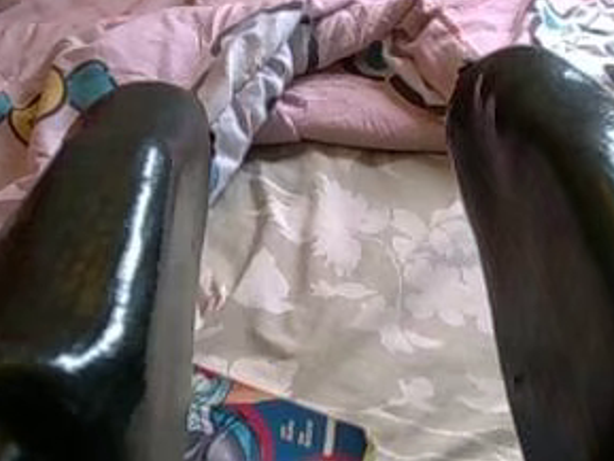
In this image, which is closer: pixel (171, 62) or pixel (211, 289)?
Pixel (211, 289)

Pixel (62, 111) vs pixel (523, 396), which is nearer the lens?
Pixel (523, 396)

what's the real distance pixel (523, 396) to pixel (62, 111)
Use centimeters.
59.5 centimetres

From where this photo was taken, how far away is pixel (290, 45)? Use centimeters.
69.5 centimetres

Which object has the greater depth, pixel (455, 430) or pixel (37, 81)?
Pixel (37, 81)

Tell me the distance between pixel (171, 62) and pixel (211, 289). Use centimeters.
20.9 centimetres

